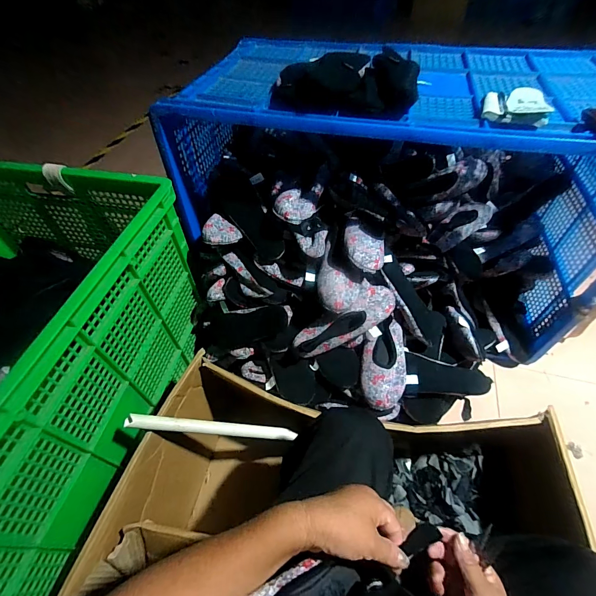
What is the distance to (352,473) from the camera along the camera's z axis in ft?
1.49

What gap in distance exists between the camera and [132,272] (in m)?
0.65

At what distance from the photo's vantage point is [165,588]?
303 millimetres

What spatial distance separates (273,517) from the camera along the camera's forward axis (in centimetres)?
34.3

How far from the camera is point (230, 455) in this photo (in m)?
0.86

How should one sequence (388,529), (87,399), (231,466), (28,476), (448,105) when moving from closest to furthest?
1. (388,529)
2. (28,476)
3. (87,399)
4. (448,105)
5. (231,466)

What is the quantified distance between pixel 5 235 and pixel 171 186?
1.949ft

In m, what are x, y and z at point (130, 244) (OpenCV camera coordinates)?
(-0.314, -0.100, 0.620)

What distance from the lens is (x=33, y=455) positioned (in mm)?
494

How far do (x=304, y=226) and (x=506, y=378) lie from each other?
81.4 cm

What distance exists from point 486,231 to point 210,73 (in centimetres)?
86.1

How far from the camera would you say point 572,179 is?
0.94m

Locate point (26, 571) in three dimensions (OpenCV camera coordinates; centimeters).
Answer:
(-41.3, 41.6, 50.5)

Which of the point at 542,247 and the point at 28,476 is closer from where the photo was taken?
the point at 28,476

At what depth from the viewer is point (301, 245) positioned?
0.74 m

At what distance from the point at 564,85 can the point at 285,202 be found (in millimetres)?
698

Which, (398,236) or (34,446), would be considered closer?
(34,446)

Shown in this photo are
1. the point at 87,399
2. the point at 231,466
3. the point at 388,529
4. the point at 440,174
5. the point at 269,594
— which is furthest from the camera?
the point at 440,174

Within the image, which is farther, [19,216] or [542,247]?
[542,247]

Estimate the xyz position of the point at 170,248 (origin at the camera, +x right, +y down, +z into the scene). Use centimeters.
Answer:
(-30.0, -11.6, 78.2)

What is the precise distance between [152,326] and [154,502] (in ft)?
1.16

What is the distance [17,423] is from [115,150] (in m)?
1.80

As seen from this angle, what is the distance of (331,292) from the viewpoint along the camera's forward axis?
0.72m
